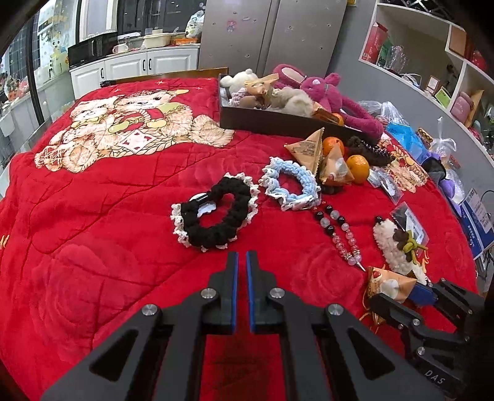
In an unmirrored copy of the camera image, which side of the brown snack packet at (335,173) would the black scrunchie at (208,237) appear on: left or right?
left
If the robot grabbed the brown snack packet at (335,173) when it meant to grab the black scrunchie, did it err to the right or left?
right
